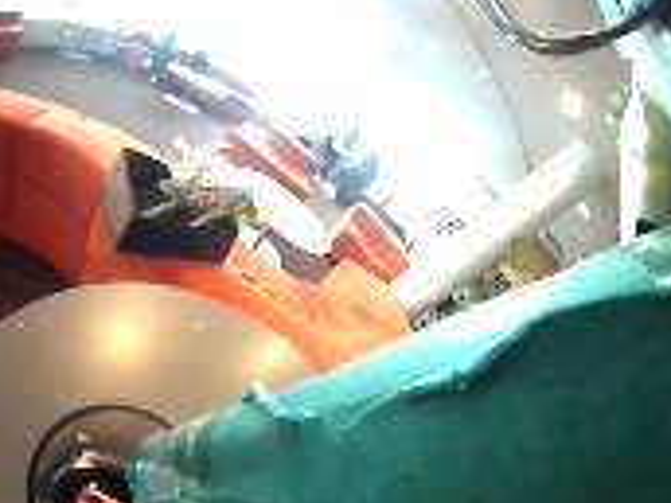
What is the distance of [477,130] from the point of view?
16.293 ft

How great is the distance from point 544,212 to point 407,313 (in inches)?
74.05

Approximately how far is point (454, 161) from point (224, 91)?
4.002 m

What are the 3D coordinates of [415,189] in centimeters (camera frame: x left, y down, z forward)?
(-148.7, -122.0, 563.4)

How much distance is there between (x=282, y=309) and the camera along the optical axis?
103.6 cm

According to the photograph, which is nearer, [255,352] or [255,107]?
[255,352]

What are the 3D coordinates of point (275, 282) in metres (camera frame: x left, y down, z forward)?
(0.325, 0.159, 1.568)

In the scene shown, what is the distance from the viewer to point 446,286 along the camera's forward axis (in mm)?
3112

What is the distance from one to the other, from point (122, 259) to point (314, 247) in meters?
1.467

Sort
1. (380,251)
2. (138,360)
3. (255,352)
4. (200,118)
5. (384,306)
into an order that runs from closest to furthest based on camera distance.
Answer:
(138,360)
(255,352)
(384,306)
(380,251)
(200,118)

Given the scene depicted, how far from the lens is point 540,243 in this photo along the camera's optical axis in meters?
5.500

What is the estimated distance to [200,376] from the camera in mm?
471

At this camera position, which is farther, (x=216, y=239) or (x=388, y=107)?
(x=388, y=107)

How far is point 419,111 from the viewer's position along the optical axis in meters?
5.101

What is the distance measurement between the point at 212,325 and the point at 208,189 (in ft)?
1.950

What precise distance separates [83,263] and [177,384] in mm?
914

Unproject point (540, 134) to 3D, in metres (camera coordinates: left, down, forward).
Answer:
(-2.985, -1.956, 3.918)

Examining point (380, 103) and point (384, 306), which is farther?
point (380, 103)

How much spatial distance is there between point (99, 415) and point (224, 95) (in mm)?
5305

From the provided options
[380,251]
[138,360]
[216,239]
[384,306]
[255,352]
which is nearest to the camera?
[138,360]

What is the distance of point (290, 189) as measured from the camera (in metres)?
3.297

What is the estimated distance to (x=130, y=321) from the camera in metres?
0.446

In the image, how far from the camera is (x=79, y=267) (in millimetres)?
953
